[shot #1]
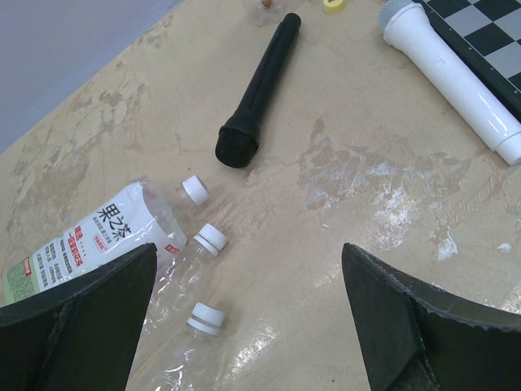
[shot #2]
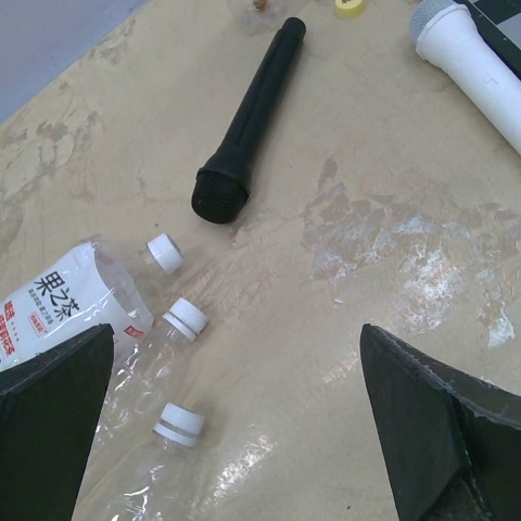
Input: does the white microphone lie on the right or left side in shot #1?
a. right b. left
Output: a
